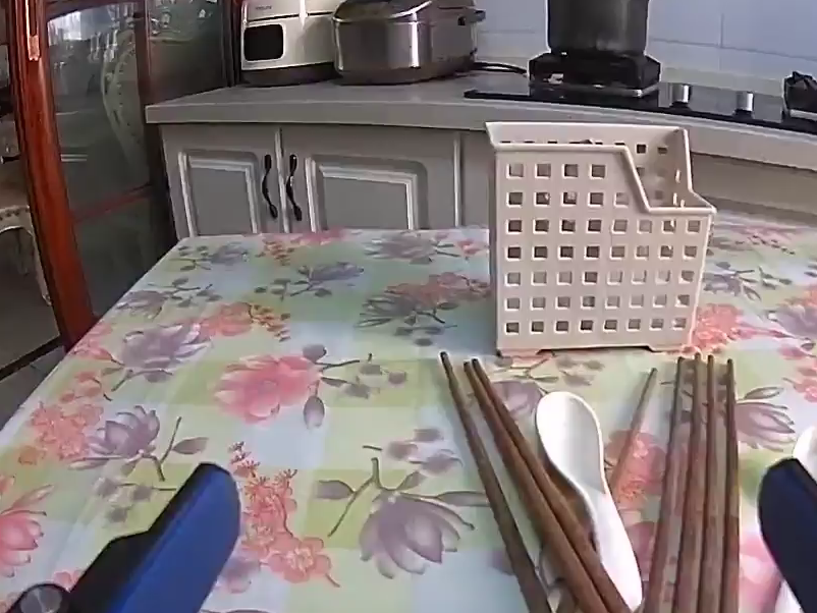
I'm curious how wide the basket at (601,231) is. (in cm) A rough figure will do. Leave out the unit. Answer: 15
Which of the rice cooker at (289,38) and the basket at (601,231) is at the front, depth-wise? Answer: basket
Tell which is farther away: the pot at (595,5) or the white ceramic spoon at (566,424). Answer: pot
